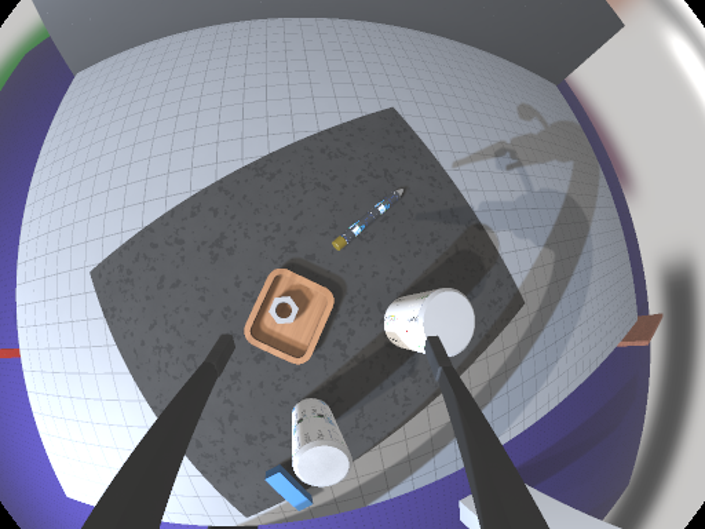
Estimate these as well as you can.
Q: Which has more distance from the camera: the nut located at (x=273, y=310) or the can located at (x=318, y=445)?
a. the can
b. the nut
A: b.
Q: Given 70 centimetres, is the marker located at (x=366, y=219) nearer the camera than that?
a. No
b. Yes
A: b.
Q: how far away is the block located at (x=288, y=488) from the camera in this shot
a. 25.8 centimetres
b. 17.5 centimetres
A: a.
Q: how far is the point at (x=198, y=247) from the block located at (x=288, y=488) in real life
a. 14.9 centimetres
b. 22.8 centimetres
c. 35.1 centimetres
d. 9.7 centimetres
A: c.
